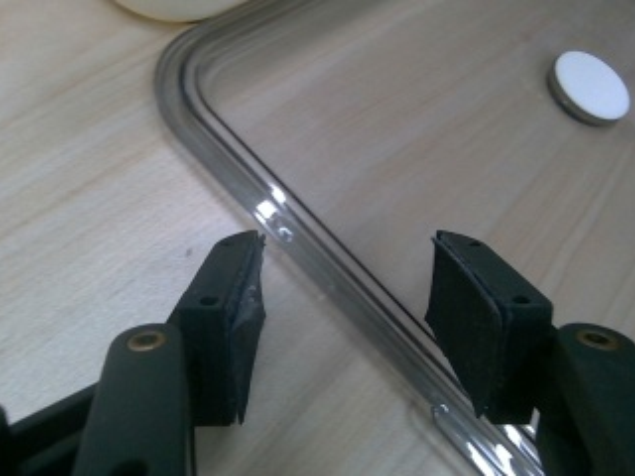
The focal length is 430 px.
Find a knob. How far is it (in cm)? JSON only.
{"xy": [588, 88], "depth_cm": 17.7}
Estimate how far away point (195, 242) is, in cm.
11.4
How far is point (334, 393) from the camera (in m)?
0.11
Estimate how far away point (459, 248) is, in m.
0.09
